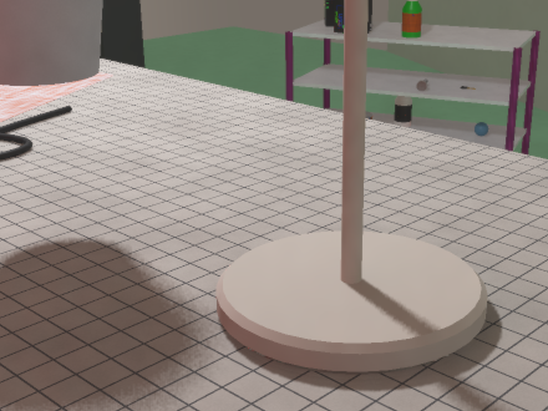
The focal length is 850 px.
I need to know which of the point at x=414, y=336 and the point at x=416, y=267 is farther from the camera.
the point at x=416, y=267
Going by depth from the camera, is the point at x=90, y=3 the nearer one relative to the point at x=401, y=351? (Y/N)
N
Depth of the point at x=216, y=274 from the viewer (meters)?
0.426 m
